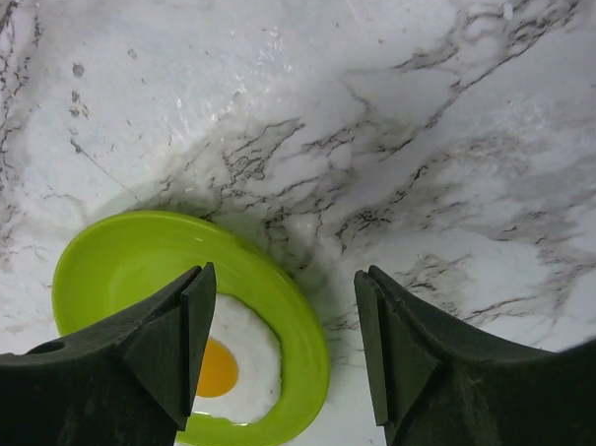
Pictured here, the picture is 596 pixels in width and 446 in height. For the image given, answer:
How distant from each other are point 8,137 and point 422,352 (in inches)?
8.52

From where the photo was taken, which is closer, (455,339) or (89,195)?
(455,339)

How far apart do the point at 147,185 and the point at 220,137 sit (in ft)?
0.153

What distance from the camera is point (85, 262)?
197mm

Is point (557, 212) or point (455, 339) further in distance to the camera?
point (557, 212)

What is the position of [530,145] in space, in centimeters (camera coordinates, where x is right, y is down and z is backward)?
(8.5, -2.8, -13.9)

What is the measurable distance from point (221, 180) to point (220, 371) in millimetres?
106

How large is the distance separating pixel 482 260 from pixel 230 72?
0.129 meters

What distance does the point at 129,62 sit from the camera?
6.36 inches

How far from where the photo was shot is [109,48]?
161 millimetres

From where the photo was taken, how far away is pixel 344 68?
0.471 ft

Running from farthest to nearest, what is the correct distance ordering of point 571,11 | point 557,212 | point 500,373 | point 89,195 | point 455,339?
point 89,195, point 557,212, point 571,11, point 455,339, point 500,373

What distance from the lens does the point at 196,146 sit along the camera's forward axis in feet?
0.558

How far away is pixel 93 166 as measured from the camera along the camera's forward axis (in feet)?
0.613

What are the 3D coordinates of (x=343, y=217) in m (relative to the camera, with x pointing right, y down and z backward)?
(0.020, -0.003, -0.167)

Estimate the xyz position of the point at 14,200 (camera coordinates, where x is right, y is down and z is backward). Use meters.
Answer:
(-0.153, -0.012, -0.207)

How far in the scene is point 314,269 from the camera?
18.1cm

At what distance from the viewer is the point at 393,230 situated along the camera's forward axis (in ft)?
0.540

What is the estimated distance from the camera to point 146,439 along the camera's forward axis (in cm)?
8.2

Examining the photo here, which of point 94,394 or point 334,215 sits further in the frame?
point 334,215

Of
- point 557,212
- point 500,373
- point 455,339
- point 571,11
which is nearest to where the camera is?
point 500,373

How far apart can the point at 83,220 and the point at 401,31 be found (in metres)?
0.176

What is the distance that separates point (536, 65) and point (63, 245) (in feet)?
0.772
